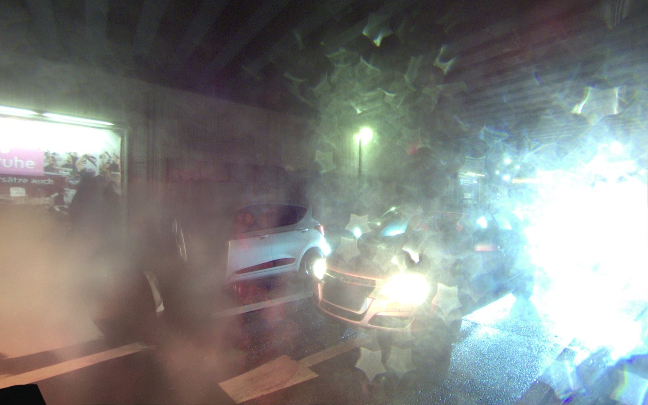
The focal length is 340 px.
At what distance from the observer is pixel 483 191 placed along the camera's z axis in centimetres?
2665

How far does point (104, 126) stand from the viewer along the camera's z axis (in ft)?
30.4

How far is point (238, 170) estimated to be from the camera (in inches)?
482

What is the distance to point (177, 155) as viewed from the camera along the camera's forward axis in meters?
10.8

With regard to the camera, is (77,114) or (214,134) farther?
(214,134)

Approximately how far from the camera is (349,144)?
52.8ft

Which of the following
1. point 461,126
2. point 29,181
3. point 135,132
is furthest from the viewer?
point 461,126

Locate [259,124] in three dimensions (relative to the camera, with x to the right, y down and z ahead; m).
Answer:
(-2.29, -2.72, 12.79)

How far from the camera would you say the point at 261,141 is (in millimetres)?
12861

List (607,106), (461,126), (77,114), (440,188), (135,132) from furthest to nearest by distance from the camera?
(440,188)
(461,126)
(607,106)
(135,132)
(77,114)

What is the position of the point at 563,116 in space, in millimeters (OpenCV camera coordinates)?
(11068, -3566, 15191)

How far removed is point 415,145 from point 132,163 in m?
15.3

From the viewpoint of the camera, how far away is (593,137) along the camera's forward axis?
19682 mm

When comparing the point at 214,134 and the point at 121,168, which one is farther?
the point at 214,134

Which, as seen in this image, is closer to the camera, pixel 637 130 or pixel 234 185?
pixel 234 185

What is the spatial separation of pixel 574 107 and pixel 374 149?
862cm

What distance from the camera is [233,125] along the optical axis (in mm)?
12023

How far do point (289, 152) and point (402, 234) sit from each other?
29.1 ft

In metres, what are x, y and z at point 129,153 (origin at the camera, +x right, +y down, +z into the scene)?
(-5.56, -1.28, 9.82)

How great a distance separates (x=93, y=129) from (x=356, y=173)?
427 inches

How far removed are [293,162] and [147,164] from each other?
5.52 meters

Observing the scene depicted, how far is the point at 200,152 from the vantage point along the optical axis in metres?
11.3

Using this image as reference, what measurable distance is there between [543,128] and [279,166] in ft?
47.3
